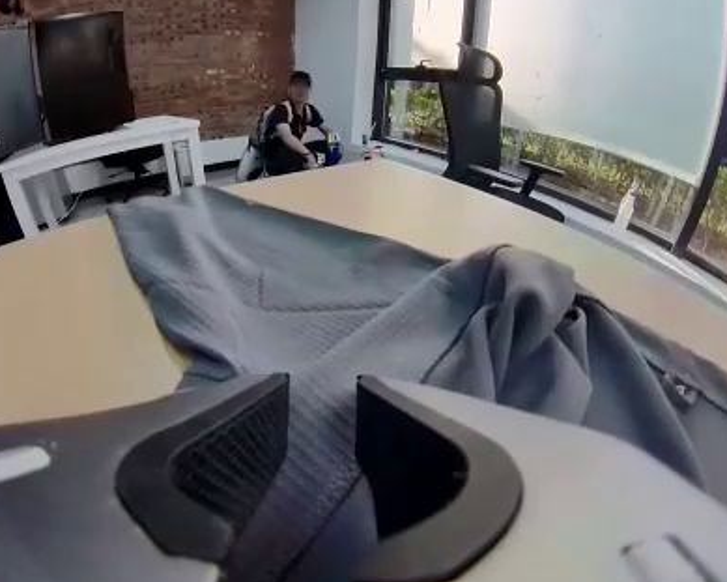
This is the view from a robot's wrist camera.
is the spot at pixel 139,111 more distant from the lens than the spot at pixel 550,21 Answer: yep
How far apart are the office chair at 477,133 and the spot at pixel 139,111 in real space, point to point in mm? Answer: 2832
The office chair at 477,133 vs the spot at pixel 206,377: is the first one nearer the camera? Answer: nope
How far apart, point to point, are the spot at pixel 427,4 and the spot at pixel 460,51 in mm? Answer: 1220
The spot at pixel 548,47 is how far from the camera in mm? Answer: 1197
The spot at pixel 427,4 nearer to the lens than the spot at pixel 460,51? Answer: nope
How far off is the spot at pixel 400,152 from whoever took this picture in mm? Answer: 2151
What is the distance between the spot at pixel 400,152 and the spot at pixel 548,47, measured point to point in mm? Answer: 1330
